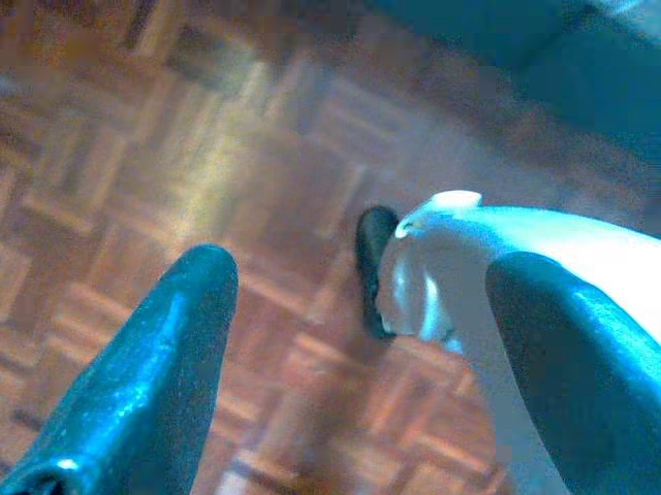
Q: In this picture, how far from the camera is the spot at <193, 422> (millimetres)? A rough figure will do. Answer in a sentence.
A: From the lens, the spot at <193, 422> is about 70 millimeters away.
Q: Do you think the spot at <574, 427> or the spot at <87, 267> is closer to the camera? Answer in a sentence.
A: The nearer to the camera, of the spot at <574, 427> and the spot at <87, 267>, is the spot at <574, 427>.
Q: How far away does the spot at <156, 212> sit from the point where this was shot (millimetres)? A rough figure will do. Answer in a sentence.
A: From where the picture was taken, the spot at <156, 212> is about 643 millimeters away.
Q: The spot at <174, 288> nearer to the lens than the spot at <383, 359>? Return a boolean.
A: true
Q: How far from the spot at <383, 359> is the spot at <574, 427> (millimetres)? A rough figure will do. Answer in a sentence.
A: The distance from the spot at <574, 427> to the spot at <383, 359> is 609 millimeters.
